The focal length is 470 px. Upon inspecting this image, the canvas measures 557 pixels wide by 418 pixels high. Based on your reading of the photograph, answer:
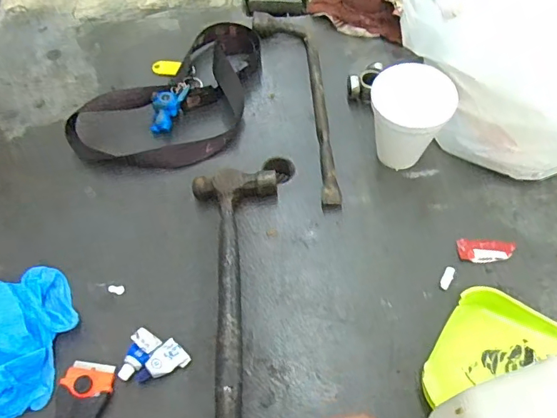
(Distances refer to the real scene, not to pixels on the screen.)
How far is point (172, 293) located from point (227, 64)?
0.898 feet

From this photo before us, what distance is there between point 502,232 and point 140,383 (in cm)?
37.7

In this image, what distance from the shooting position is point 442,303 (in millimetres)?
440

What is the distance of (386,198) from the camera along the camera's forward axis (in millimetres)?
506

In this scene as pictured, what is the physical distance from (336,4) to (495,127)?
299 millimetres

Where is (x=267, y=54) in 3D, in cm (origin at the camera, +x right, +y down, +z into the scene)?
(-1.4, -20.2, 61.6)

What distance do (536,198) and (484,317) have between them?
15.6 centimetres

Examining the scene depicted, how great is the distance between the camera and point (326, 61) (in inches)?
23.49

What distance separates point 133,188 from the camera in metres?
0.52

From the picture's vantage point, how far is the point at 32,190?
522 mm

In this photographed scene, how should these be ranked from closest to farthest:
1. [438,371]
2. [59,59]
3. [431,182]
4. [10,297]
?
[438,371] → [10,297] → [431,182] → [59,59]

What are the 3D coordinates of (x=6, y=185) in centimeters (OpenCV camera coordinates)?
(-30.3, -2.6, 52.5)

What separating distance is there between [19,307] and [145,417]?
0.16 metres

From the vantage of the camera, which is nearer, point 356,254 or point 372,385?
point 372,385

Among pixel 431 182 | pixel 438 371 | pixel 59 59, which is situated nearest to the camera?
pixel 438 371

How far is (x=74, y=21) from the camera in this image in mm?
654

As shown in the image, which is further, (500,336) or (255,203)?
(255,203)

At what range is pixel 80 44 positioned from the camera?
63.4 cm

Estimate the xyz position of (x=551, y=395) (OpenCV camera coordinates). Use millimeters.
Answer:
(90, 61, 156)

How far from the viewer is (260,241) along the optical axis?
48.5 centimetres

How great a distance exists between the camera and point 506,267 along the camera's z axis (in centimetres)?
45.7

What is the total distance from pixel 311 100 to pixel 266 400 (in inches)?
13.42

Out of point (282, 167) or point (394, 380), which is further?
point (282, 167)
